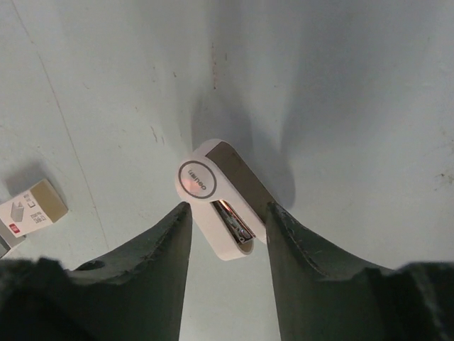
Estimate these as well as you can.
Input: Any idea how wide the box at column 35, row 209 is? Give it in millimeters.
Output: It's about 29 mm across.
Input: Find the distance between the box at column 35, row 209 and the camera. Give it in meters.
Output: 0.220 m.
